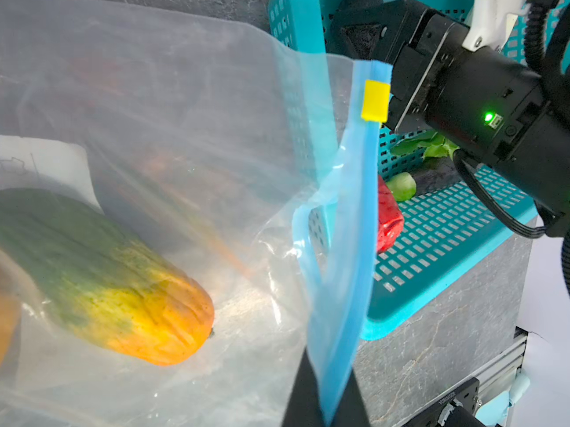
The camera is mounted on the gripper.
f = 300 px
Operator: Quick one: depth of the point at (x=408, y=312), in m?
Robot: Its depth is about 0.214 m.
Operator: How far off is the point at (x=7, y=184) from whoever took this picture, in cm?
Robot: The camera is 17.5 cm from the point at (x=7, y=184).
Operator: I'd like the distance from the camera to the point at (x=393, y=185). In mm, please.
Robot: That's 304 mm.
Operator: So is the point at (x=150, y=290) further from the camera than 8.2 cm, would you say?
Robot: Yes.
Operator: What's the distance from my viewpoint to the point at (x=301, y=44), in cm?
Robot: The camera is 13.2 cm from the point at (x=301, y=44).
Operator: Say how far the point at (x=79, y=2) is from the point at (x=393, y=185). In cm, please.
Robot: About 27.9 cm, straight-line.
